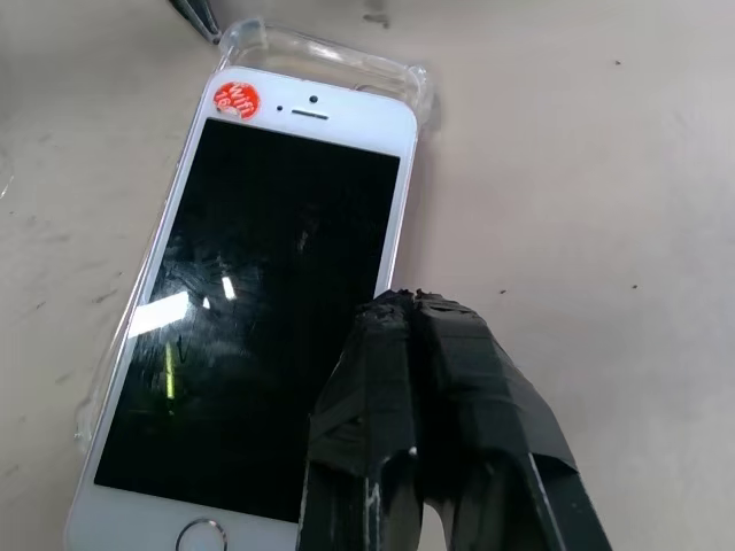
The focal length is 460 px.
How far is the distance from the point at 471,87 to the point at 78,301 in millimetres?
121

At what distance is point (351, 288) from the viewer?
0.11 m

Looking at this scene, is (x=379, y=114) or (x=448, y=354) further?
(x=379, y=114)

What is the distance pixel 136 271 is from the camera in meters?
0.12

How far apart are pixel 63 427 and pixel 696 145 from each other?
0.18 metres

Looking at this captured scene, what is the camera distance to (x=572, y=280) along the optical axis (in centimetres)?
12.0

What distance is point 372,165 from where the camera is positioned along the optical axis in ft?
0.37

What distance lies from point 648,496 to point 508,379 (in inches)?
2.97

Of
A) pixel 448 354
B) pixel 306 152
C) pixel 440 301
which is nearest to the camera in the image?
pixel 448 354

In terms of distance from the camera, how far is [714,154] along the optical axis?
0.13m

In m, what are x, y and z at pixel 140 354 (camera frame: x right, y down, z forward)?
(-0.050, 0.018, 0.101)

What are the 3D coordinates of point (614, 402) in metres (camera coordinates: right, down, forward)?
(0.064, 0.032, 0.113)

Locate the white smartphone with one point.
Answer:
(264, 310)

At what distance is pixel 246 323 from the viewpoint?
0.341 ft

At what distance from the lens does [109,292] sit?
0.372ft

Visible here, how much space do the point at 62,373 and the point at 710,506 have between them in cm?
16.0

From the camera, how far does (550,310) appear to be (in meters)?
0.12
